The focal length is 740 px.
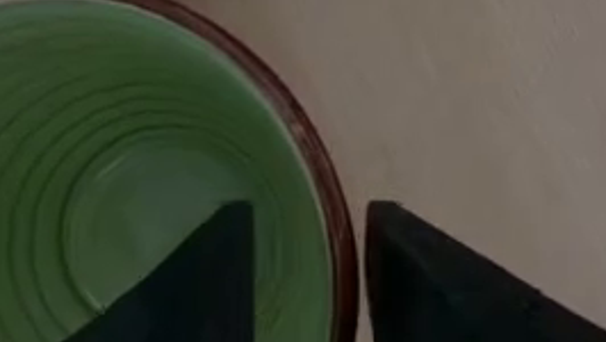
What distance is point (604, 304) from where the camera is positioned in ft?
0.64

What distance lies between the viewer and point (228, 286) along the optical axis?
0.270 ft

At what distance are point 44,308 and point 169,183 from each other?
3.7cm

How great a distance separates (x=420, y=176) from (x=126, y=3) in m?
0.11

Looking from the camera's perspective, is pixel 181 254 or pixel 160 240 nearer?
pixel 181 254

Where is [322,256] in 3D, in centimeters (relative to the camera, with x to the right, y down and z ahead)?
(0.2, 1.1, 9.6)

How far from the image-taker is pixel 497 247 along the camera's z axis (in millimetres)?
195

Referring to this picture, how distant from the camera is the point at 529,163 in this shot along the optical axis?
0.641 feet

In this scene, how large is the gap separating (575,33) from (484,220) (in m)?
0.06

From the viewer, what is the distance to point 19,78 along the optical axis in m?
0.12

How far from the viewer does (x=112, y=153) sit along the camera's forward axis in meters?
0.16

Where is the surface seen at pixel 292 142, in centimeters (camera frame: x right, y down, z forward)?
(-0.1, -0.4, 9.4)

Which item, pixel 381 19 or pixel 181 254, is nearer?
pixel 181 254

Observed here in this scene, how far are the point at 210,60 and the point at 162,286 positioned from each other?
3.9 cm

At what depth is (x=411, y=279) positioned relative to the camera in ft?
0.28

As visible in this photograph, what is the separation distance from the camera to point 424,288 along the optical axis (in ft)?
0.27

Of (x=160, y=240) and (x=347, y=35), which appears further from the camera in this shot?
(x=347, y=35)
